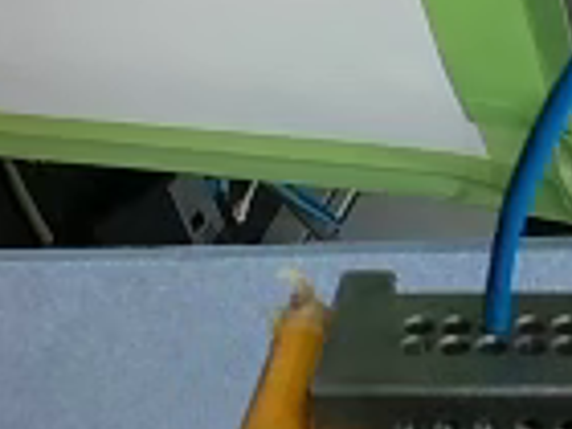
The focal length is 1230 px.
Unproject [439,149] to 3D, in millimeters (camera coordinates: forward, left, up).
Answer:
(399, -49, 21)

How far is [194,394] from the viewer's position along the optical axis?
1.594 feet

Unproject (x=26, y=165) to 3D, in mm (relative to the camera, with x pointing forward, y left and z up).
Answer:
(872, 171, 33)

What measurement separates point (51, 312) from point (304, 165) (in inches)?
4.46

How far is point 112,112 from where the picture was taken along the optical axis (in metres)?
0.471

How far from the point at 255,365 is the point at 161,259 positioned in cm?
5.5

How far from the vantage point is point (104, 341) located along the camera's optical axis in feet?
1.582

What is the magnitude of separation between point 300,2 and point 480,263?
0.103 m

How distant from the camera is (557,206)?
38.4 centimetres

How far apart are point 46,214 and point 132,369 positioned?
0.419 meters

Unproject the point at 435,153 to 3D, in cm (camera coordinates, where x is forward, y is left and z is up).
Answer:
(40.2, -4.8, 2.0)

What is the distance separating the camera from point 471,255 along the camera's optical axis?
0.400m

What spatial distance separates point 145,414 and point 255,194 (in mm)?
534

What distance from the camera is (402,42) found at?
36.5 cm

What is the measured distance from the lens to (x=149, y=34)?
423 millimetres

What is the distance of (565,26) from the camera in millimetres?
328

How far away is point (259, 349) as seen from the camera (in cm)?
45.8
